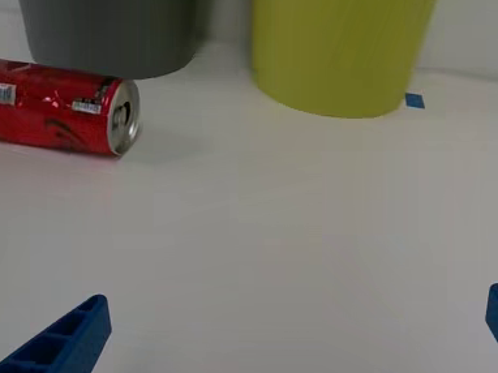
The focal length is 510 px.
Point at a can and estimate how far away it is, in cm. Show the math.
Pixel: (30, 104)
Endpoints: (56, 147), (66, 71)
Size in the image = √((66 − 56)² + (147 − 71)²) = 77 px
Physical size ≈ 5.1 cm
Distance from the camera = focal length × physical size / size in the image = 510 × 5.1 / 77 = 33.8 cm
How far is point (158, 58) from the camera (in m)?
0.484
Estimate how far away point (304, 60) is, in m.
0.442
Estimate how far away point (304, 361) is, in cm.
22.7
